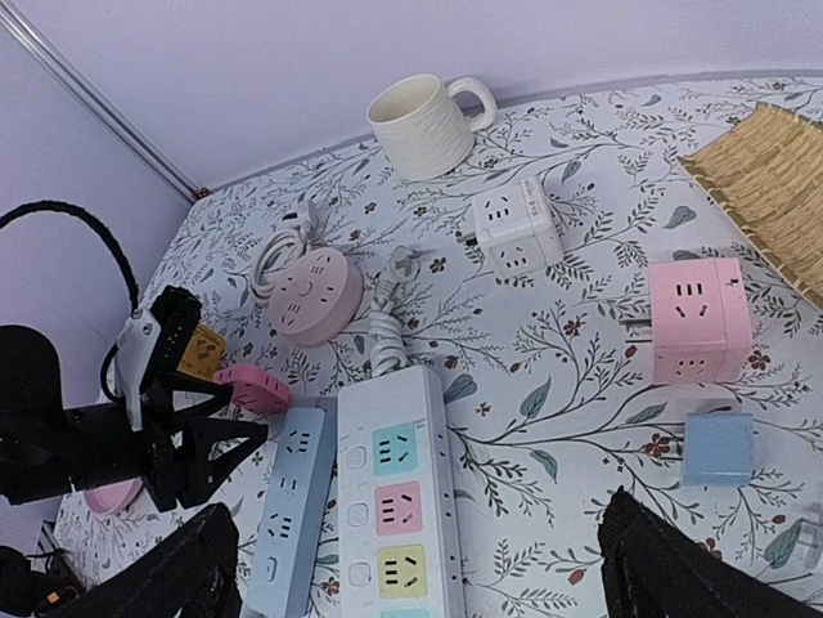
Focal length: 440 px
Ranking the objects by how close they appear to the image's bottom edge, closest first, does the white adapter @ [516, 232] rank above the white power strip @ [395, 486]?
no
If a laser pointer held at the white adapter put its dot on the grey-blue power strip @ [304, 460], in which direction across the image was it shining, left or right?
left
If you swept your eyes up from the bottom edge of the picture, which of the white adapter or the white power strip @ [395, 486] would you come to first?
the white power strip
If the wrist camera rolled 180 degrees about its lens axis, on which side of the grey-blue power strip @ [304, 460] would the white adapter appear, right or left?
left
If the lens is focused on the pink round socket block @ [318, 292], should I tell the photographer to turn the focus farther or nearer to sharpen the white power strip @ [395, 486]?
nearer
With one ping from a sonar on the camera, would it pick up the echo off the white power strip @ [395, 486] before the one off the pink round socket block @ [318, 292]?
yes
